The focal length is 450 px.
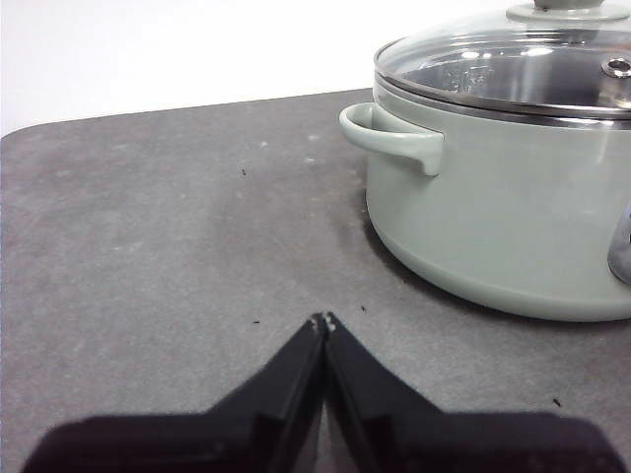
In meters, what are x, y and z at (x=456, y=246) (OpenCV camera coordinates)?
(0.079, 0.006, 0.265)

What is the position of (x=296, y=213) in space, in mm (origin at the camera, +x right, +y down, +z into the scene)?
(-25, -22, 423)

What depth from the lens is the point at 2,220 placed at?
1.460 feet

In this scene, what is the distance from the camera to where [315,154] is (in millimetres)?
540

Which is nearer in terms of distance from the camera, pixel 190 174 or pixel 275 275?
pixel 275 275

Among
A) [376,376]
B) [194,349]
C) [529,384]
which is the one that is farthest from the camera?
[194,349]

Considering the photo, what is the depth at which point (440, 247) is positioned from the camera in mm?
273

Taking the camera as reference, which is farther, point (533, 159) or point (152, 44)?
point (152, 44)

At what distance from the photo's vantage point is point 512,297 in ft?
0.857

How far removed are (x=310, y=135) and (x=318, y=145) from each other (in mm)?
37

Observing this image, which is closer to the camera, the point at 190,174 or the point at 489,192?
the point at 489,192

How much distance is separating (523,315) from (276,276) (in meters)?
0.175

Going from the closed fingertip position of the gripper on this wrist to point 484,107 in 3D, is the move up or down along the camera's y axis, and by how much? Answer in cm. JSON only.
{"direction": "up", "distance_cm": 9.1}

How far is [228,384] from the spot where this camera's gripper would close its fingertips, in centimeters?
15.2

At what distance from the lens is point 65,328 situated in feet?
1.013

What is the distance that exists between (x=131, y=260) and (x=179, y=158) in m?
0.220

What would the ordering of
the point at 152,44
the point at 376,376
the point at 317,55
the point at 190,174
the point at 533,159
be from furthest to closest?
1. the point at 317,55
2. the point at 152,44
3. the point at 190,174
4. the point at 533,159
5. the point at 376,376

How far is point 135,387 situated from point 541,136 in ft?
0.844

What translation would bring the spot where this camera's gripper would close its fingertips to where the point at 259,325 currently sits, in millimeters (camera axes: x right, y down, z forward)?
(-42, 33, 168)

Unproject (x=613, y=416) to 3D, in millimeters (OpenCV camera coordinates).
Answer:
(148, 92, 229)

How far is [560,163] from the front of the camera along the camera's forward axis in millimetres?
213

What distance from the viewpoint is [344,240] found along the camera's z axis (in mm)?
379

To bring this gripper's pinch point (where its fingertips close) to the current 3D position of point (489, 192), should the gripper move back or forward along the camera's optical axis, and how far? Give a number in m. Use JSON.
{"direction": "forward", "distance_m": 0.103}

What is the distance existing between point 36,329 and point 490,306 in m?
0.303

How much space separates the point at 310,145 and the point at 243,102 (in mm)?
237

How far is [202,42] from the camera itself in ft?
2.309

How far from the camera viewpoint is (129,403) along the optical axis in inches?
10.03
